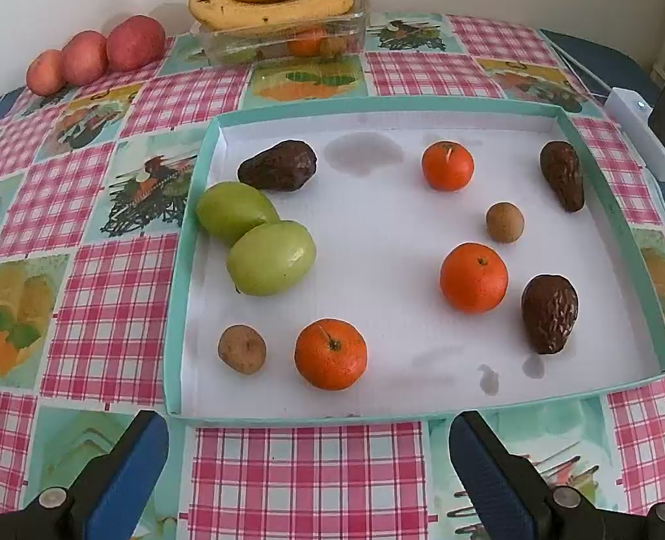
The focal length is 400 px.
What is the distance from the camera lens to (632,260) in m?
0.217

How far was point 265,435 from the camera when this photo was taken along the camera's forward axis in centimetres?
19.8

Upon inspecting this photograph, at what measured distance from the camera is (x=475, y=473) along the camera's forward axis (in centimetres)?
8.7

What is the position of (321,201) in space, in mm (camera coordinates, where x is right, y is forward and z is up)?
(-7, 275, 48)

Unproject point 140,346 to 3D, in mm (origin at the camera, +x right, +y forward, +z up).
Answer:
(-121, 229, -47)

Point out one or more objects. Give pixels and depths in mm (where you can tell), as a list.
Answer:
- clear box (354, 24)
- checked cloth (308, 518): 171 mm
- shallow white tray (373, 395): 205 mm
- power strip (647, 134)
- dark avocado (279, 166): 258 mm

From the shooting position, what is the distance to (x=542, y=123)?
0.301 metres

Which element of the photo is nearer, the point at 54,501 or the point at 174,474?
the point at 54,501

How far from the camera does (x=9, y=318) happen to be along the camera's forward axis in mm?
244

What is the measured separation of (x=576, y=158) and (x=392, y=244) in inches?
6.39

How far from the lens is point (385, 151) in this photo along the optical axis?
29.9 centimetres

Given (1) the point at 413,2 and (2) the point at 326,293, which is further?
(1) the point at 413,2

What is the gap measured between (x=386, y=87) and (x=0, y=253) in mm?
397

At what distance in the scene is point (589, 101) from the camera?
0.345 metres

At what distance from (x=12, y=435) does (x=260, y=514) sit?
0.187 metres

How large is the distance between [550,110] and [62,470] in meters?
0.454

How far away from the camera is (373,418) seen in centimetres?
19.3

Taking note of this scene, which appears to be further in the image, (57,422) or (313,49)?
(313,49)
